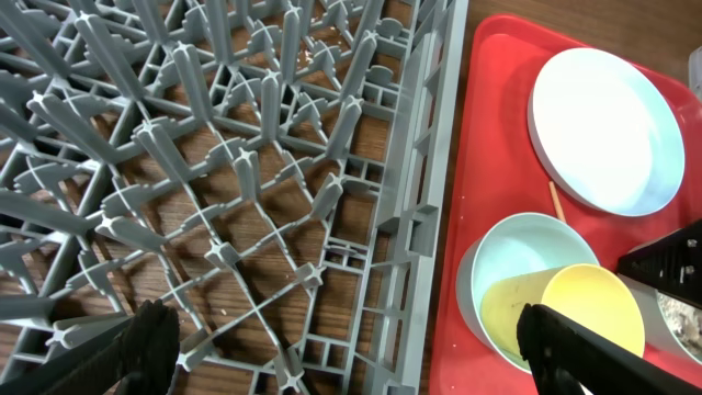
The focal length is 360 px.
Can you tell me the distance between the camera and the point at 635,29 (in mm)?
444

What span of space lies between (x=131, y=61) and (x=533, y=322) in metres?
0.32

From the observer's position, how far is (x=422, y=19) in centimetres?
34.1

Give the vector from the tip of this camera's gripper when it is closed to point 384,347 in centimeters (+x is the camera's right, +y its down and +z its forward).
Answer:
(2.0, 5.4, 11.5)

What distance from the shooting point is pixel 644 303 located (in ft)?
1.02

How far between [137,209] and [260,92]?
12.7cm

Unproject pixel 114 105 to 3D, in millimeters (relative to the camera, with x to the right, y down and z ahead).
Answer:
(-175, -69, 261)

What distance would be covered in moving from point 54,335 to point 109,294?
39 mm

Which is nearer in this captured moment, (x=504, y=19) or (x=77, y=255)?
(x=77, y=255)

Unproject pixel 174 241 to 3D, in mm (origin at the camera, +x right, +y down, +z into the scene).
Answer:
(-130, 32, 260)

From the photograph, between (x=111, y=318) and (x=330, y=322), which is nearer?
(x=111, y=318)

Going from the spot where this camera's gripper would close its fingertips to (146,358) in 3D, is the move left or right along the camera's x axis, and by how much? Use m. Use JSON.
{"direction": "left", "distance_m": 0.047}

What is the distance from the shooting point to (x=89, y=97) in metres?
0.24

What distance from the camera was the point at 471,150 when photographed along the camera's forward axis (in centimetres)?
33.7

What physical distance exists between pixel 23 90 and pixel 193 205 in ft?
0.46

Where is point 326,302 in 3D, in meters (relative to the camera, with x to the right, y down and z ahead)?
(-0.020, 0.079, 0.272)

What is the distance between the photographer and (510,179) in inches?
13.36

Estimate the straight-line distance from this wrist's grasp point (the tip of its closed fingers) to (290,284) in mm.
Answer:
169

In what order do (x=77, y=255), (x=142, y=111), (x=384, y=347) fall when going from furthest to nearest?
1. (x=142, y=111)
2. (x=77, y=255)
3. (x=384, y=347)

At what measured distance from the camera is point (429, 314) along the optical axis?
11.32 inches

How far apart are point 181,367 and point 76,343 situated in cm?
7.4

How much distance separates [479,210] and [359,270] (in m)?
0.13

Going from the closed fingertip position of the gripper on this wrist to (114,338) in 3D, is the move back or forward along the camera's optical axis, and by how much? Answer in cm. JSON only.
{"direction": "back", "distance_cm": 2.3}

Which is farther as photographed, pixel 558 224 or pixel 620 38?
pixel 620 38

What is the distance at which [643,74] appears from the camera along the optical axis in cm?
40.9

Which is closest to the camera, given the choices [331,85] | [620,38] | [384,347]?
[384,347]

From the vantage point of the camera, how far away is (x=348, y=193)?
29.7 centimetres
